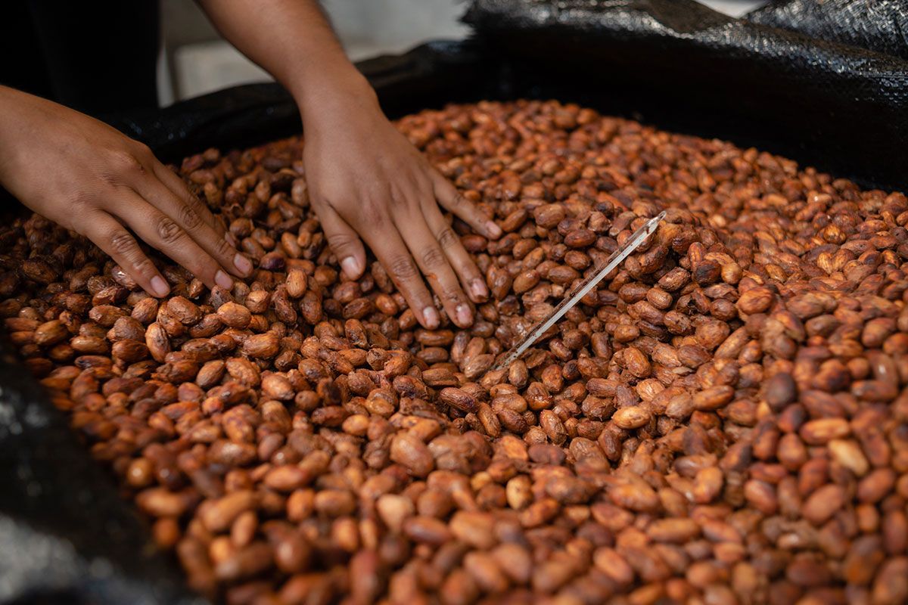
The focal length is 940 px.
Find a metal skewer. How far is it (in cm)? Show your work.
Pixel: (582, 290)
Edge pixels: (493, 368), (663, 212)
Apparent size = √((663 − 493)² + (368 − 212)²) = 231 px
Physical size ≈ 14.5 cm
Depth = focal length × physical size / apparent size = 940 × 14.5 / 231 = 59.0 cm
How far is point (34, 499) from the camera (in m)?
0.413
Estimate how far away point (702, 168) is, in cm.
71.0
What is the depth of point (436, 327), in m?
0.608
